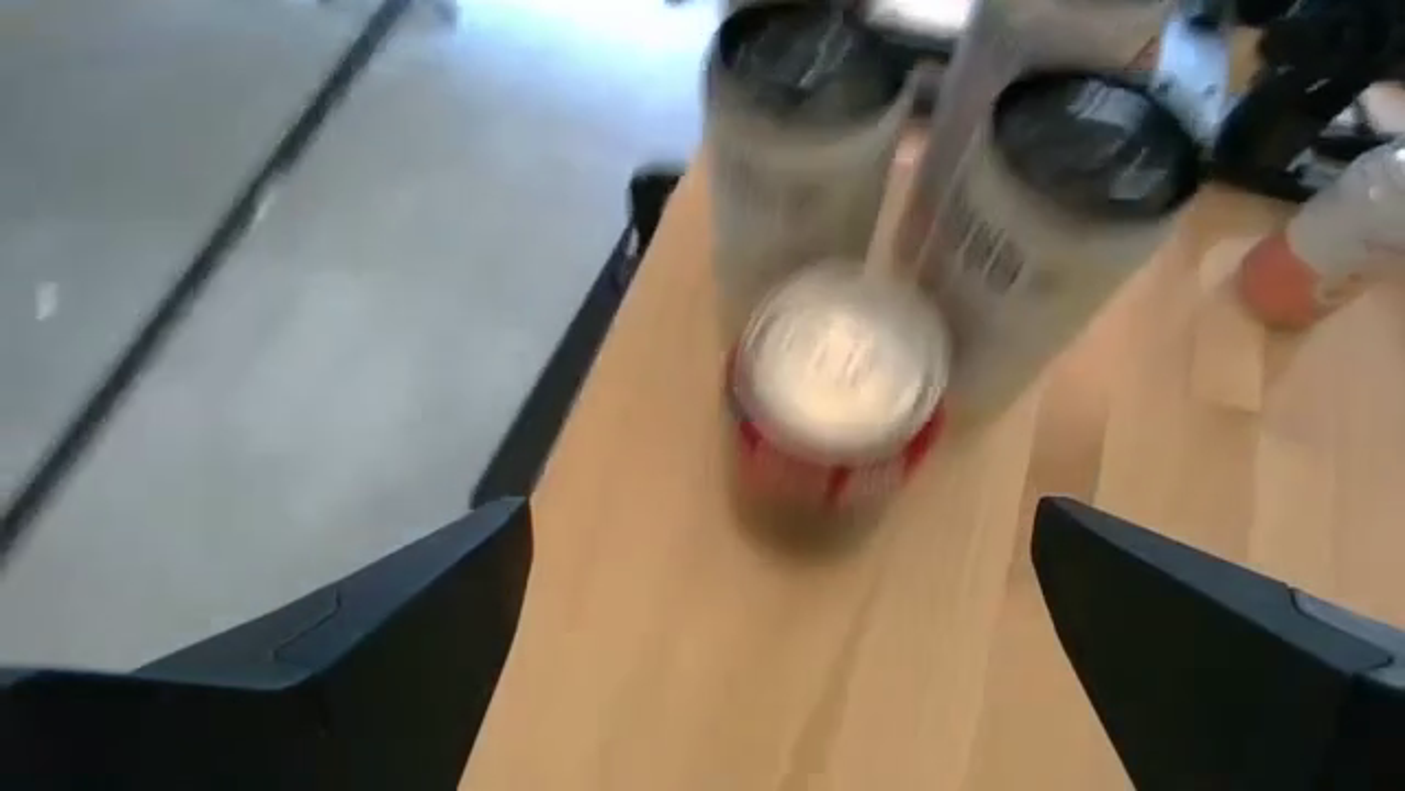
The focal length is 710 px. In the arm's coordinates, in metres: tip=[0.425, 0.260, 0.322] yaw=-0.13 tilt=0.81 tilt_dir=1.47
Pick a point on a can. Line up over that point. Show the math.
Can: at (806, 78)
Going straight down, the gripper lands at: (756, 662)
Gap right in the picture: about 0.015 m
Gap up in the picture: about 0.123 m
Picture right, in the arm's axes = (cos(yaw), sin(yaw)) = (cos(-0.13), sin(-0.13)) = (0.992, -0.130)
Picture up, in the arm's axes = (-sin(yaw), cos(yaw)) = (0.130, 0.992)
Move = gap right * picture right + gap up * picture up = 0.015 * (0.992, -0.130) + 0.123 * (0.130, 0.992) = (0.031, 0.120) m
Target = tip + move = (0.425, 0.260) + (0.031, 0.120) = (0.456, 0.380) m
Distance to move = sqrt(0.031^2 + 0.120^2) = 0.124 m
Lined up to begin with (within 0.02 m)? 0.124 >= 0.02, so no
